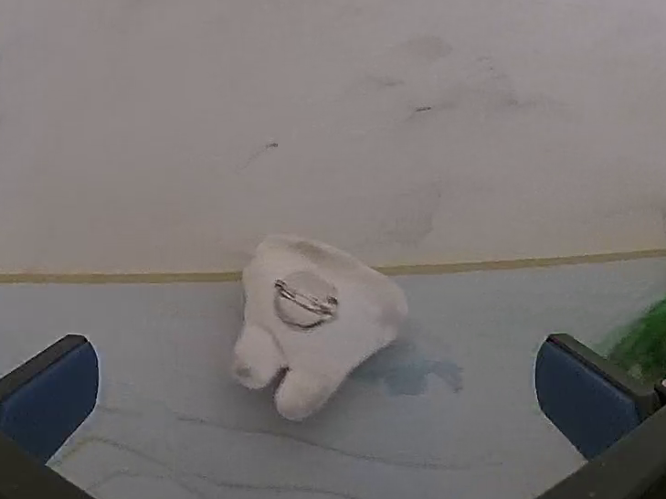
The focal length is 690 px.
the white tooth-shaped plush at (317, 309), width approximately 42 millimetres
Camera-to-white tooth-shaped plush at (317, 309) range? approximately 201 millimetres
